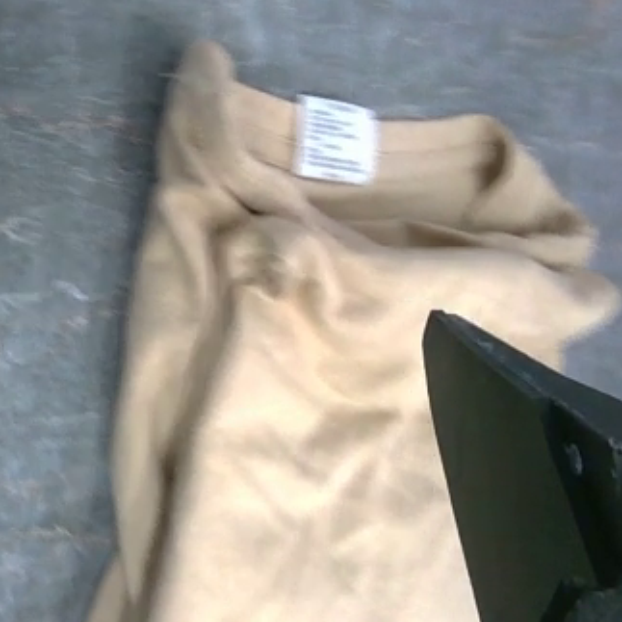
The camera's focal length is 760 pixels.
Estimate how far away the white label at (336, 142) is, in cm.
29.1
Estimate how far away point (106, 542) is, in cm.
26.5
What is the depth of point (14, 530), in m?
0.24
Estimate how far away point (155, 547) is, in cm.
24.8
